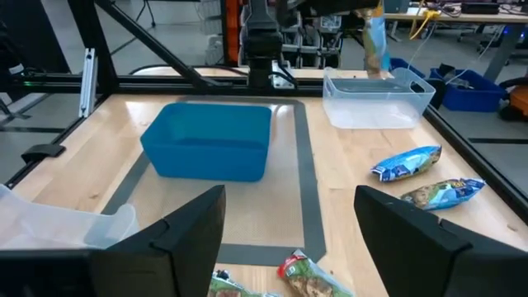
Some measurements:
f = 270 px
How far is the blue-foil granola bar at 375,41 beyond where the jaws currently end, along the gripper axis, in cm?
Around 32.5 centimetres.
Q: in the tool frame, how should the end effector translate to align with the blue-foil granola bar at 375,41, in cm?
Right: 15.0 centimetres / up: 6.7 centimetres.
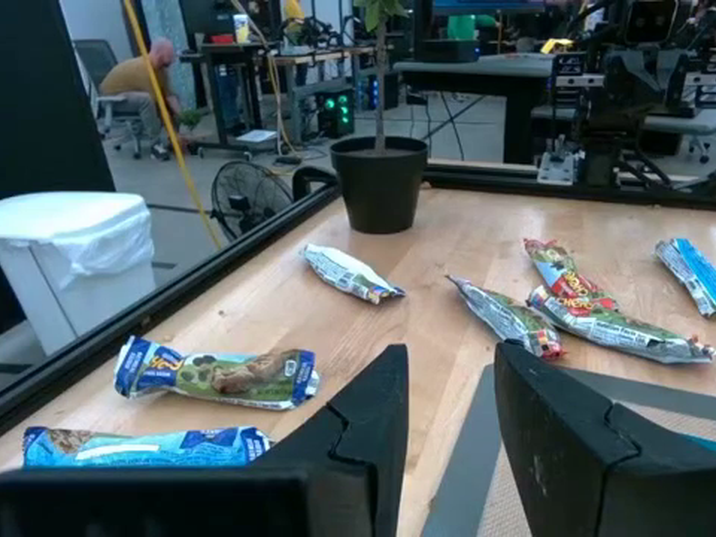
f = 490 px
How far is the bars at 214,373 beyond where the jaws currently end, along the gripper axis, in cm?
Around 17.9 centimetres.
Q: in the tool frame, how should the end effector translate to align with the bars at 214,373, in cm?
Left: 13.6 centimetres / down: 11.5 centimetres.
